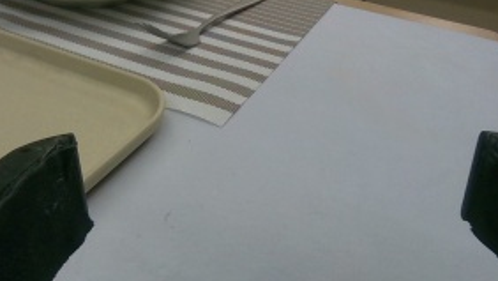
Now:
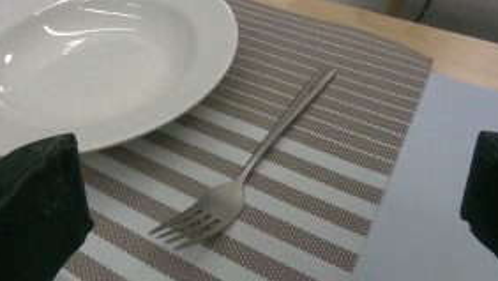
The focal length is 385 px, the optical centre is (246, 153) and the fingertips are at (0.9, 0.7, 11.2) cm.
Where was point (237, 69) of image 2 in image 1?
out of view
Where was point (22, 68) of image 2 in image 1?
out of view
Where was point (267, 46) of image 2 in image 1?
out of view
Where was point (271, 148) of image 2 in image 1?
[218, 22]
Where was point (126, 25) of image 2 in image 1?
out of view
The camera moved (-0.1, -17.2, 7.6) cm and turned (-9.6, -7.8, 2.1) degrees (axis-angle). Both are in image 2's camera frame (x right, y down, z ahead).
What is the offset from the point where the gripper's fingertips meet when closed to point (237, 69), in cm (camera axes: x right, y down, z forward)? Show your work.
Match in image 1: out of view, so can't triangulate
Estimated depth: about 30.1 cm
Right of the camera = (x - centre x) * depth / focal length = (237 - 246) * 30.1 / 385 = -0.7 cm
Down from the camera = (y - centre y) * depth / focal length = (69 - 153) * 30.1 / 385 = -6.6 cm
From the fingertips = (right, down, depth) - fingertips = (-0.7, -6.6, 30.1) - (0.9, 0.7, 11.2) = (-1.6, -7.3, 18.9) cm
Between the fingers? no
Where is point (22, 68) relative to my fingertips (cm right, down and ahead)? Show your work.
Match in image 1: out of view, so can't triangulate
Estimated depth: about 28.8 cm
Right of the camera = (x - centre x) * depth / focal length = (22 - 246) * 28.8 / 385 = -16.8 cm
Down from the camera = (y - centre y) * depth / focal length = (68 - 153) * 28.8 / 385 = -6.4 cm
From the fingertips = (right, down, depth) - fingertips = (-16.8, -6.4, 28.8) - (0.9, 0.7, 11.2) = (-17.7, -7.1, 17.6) cm
Between the fingers? no
